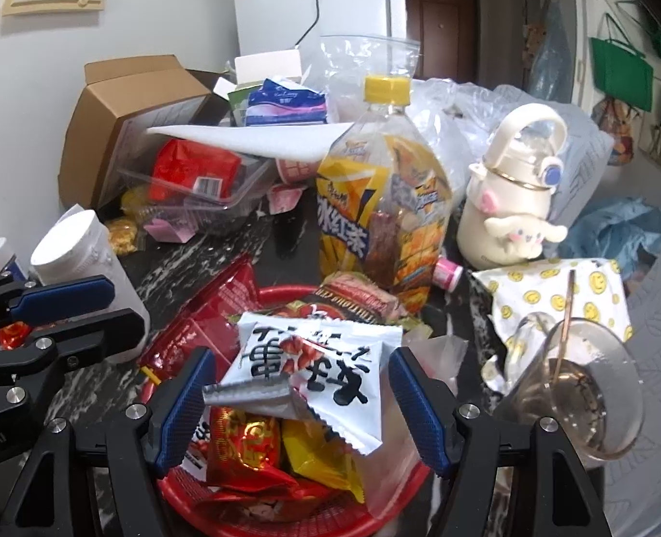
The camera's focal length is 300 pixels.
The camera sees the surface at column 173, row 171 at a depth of 35.9 cm.
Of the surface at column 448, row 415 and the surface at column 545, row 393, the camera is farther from the surface at column 545, row 393.
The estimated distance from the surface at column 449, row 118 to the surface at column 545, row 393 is 30.0 cm.
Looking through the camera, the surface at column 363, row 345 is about 11.0 cm away.
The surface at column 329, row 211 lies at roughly 22.0 cm from the camera.
